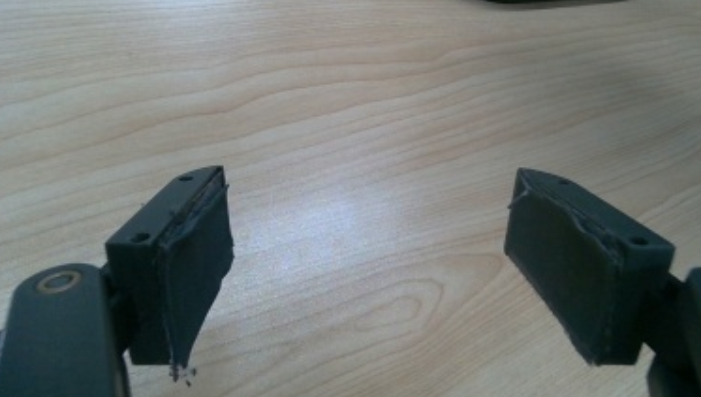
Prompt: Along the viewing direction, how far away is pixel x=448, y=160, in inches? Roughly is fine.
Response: ~8 in

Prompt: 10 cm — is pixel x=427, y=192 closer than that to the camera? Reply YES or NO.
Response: NO

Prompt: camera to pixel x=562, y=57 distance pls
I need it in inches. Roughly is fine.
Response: ~12 in

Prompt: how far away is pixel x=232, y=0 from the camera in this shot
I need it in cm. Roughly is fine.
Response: ~22 cm

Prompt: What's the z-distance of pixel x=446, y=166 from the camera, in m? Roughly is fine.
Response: ~0.21 m

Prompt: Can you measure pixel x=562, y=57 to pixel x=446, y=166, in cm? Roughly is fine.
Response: ~16 cm

